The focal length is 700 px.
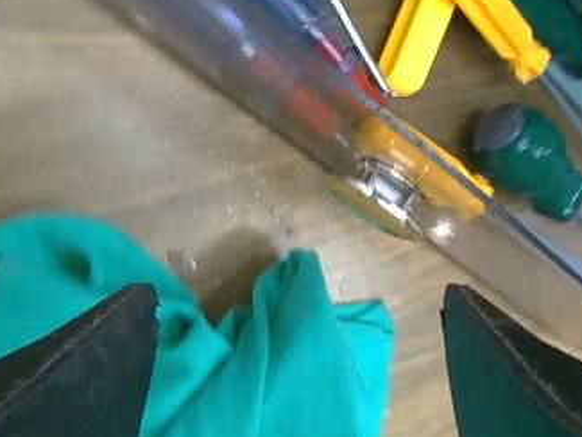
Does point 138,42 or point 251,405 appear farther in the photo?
point 138,42

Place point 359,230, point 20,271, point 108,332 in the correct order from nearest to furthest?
point 108,332 → point 20,271 → point 359,230

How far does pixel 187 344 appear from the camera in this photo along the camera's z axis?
214 millimetres

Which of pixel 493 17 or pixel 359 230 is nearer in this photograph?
pixel 493 17

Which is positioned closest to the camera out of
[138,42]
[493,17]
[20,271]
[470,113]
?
[20,271]

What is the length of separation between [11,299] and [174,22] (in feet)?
0.34

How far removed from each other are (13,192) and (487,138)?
0.587 feet

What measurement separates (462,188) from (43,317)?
0.530ft

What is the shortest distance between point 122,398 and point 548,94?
0.27 meters

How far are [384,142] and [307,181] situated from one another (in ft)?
0.14

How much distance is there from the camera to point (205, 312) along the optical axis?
25.4 cm

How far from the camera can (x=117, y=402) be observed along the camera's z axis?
0.12 meters

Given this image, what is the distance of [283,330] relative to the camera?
221 millimetres

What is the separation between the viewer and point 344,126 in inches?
9.82

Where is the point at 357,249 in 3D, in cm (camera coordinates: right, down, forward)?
(2.7, 1.3, 28.3)

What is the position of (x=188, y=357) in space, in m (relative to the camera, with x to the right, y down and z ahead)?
(-0.030, 0.042, 0.213)

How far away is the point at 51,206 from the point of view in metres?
0.23

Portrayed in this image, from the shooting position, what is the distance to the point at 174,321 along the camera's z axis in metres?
0.22

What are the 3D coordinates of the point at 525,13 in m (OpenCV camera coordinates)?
(0.093, -0.081, 0.272)

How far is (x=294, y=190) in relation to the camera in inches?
10.51

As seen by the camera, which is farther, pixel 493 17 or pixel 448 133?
pixel 448 133

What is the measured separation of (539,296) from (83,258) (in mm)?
224

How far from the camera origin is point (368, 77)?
259 mm
